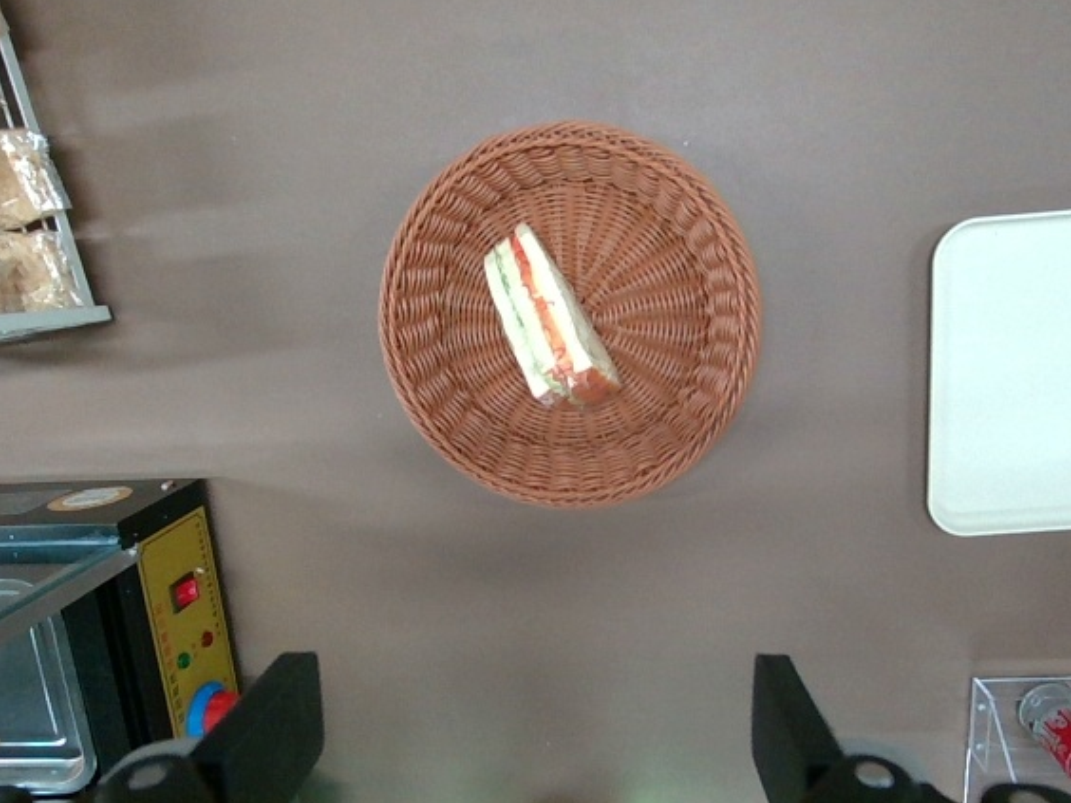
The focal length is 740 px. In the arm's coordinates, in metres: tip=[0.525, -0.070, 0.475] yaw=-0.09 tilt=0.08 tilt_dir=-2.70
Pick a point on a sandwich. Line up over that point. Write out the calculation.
Sandwich: at (545, 321)
Going straight down, the gripper lands at: (615, 385)
Error right in the picture ≈ -0.046 m
Error up in the picture ≈ 0.053 m
Picture right, in the arm's axes = (cos(yaw), sin(yaw)) = (cos(-0.09), sin(-0.09)) = (0.996, -0.090)
Picture up, in the arm's axes = (-sin(yaw), cos(yaw)) = (0.090, 0.996)
Move = error right × picture right + error up × picture up = -0.046 × (0.996, -0.090) + 0.053 × (0.090, 0.996) = (-0.041, 0.057) m
Target = tip + move = (0.525, -0.070) + (-0.041, 0.057) = (0.484, -0.013) m
Distance to move = √((-0.041)² + 0.057²) = 0.070 m
Lined up already (within 0.02 m)? 0.070 ≥ 0.02, so no
